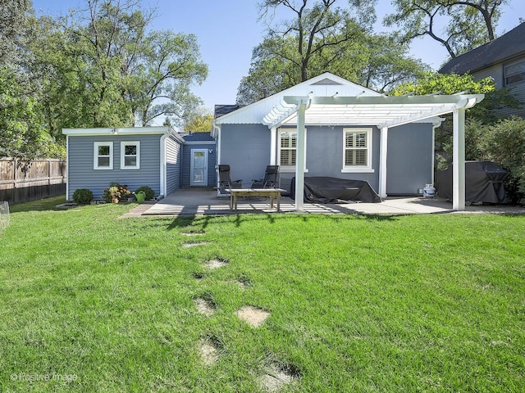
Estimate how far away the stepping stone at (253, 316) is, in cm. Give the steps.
Edges: (237, 310), (264, 322)
True size ≈ 21.2 cm
Apparent size = sqrt((264 - 237)^2 + (322 - 310)^2) = 30 px
Focal length ≈ 330 px
Distance = focal length * true size / apparent size = 330 * 21.2 / 30 = 233.2 cm
